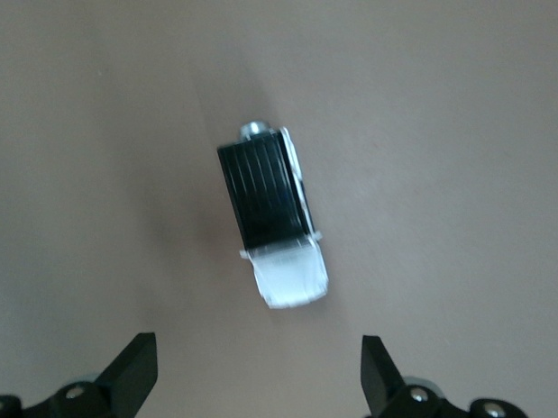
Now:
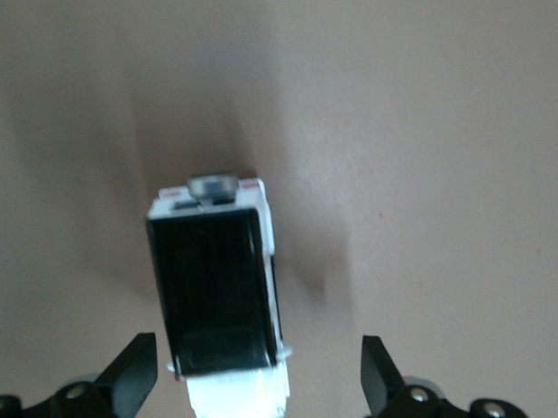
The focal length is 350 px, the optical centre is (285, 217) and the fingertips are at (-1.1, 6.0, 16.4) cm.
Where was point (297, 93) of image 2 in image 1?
[302, 69]
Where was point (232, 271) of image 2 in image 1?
[271, 174]
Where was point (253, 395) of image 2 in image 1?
[299, 273]
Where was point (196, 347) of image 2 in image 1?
[256, 226]
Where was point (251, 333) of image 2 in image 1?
[289, 214]
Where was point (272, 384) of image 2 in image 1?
[311, 262]
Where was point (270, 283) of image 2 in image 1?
[299, 186]
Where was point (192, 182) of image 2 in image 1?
[241, 127]
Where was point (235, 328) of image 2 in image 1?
[279, 211]
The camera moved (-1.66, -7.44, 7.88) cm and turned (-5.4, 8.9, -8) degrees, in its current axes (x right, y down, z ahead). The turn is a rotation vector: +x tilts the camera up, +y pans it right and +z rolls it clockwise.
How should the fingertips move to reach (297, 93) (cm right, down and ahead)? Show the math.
In image 1: (302, 69)
Lens distortion: small
Corrected for the turn = (302, 69) rotated by (5.4, -8.9, 8) degrees = (271, 29)
Parallax in y = 29 - 93 = -64 px
Pixels from centre = 29 - 217 = -188 px
Depth = (focal length · move down - pixels from centre · move ahead) / parallax = (350 · (-7.44) - (-188) · 7.88) / (-64) = (-2604 - (-1481.44)) / (-64) = -1122.56 / (-64) = 17.5 cm
Right of the camera = (x - centre x) · depth / focal length = (297 - 285) · 17.5 / 350 = 0.6 cm
Down from the camera = (y - centre y) · depth / focal length = (93 - 217) · 17.5 / 350 = -6.2 cm
Offset = (right, down, depth) - fingertips = (0.6, -6.2, 17.5) - (-1.1, 6.0, 16.4) = (1.7, -12.2, 1.1) cm
Would closing now pinch that exact spot? no
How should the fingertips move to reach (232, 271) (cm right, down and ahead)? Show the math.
In image 1: (271, 174)
Lens distortion: small
Corrected for the turn = (271, 174) rotated by (5.4, -8.9, 8) degrees = (224, 134)
Parallax in y = 134 - 271 = -137 px
Pixels from centre = 134 - 217 = -83 px
Depth = (focal length · move down - pixels from centre · move ahead) / parallax = (350 · (-7.44) - (-83) · 7.88) / (-137) = (-2604 - (-654.04)) / (-137) = -1949.96 / (-137) = 14.2 cm
Right of the camera = (x - centre x) · depth / focal length = (232 - 285) · 14.2 / 350 = -2.2 cm
Down from the camera = (y - centre y) · depth / focal length = (271 - 217) · 14.2 / 350 = 2.2 cm
Offset = (right, down, depth) - fingertips = (-2.2, 2.2, 14.2) - (-1.1, 6.0, 16.4) = (-1.1, -3.8, -2.2) cm
Would closing now pinch that exact spot? no
